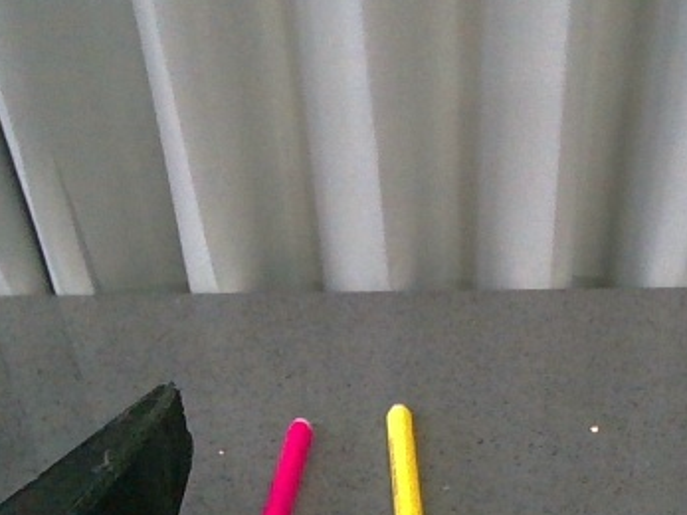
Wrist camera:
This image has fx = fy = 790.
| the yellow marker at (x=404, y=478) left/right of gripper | left |
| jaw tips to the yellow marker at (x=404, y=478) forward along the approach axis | 0.255 meters |
